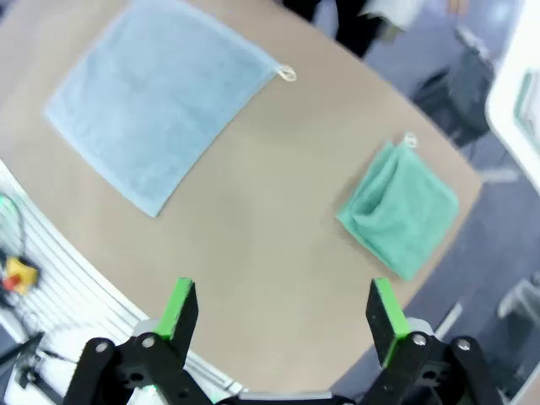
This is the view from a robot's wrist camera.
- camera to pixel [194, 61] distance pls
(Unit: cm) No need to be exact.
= 49
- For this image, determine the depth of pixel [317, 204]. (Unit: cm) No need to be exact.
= 50
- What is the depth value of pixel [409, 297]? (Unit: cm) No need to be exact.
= 51
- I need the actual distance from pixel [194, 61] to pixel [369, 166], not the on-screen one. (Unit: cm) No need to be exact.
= 36
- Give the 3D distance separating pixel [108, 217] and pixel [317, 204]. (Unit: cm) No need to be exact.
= 37
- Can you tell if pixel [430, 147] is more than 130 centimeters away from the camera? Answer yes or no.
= No.
